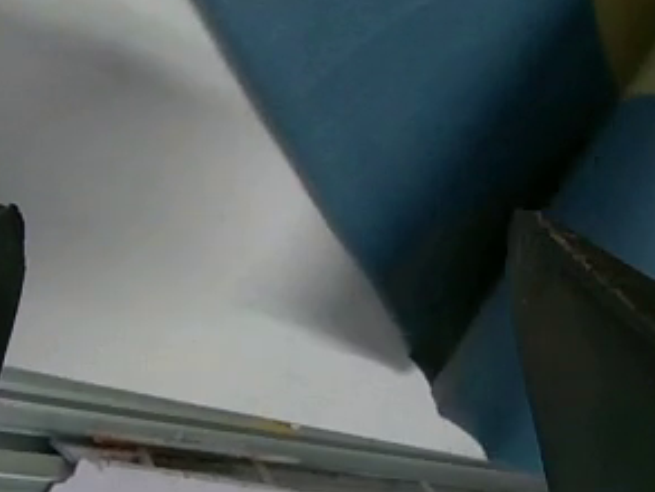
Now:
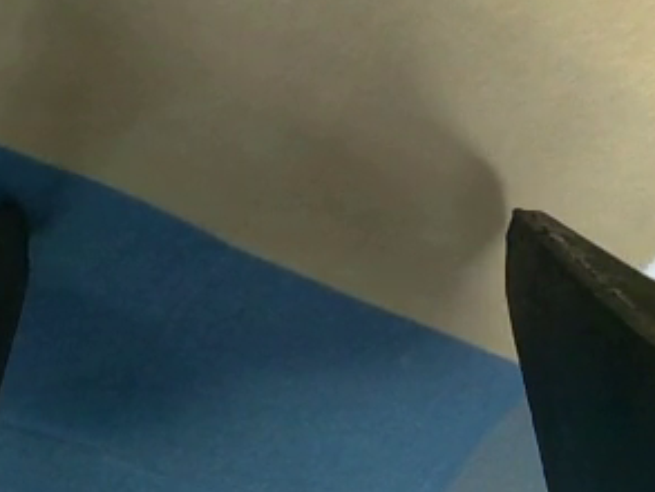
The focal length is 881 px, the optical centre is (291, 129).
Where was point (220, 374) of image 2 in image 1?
out of view
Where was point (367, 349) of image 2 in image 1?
out of view
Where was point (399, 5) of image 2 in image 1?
out of view
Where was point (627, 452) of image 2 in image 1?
on the gripper
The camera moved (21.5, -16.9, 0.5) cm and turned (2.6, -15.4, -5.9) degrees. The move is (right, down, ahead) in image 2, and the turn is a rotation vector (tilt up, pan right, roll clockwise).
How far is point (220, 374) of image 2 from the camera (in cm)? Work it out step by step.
Same point in image 1: out of view, so can't triangulate
Estimated depth: about 17.0 cm
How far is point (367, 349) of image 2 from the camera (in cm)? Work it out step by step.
Same point in image 1: out of view, so can't triangulate
Estimated depth: about 17.2 cm
